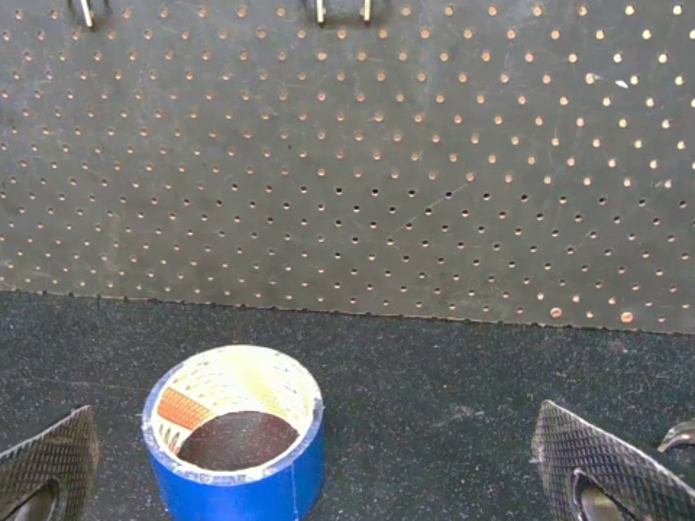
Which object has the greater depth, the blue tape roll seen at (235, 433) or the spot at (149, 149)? The spot at (149, 149)
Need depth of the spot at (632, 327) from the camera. Roughly 36.7 cm
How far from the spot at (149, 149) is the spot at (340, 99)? Roughly 14.3 cm
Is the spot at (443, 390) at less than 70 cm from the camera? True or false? True
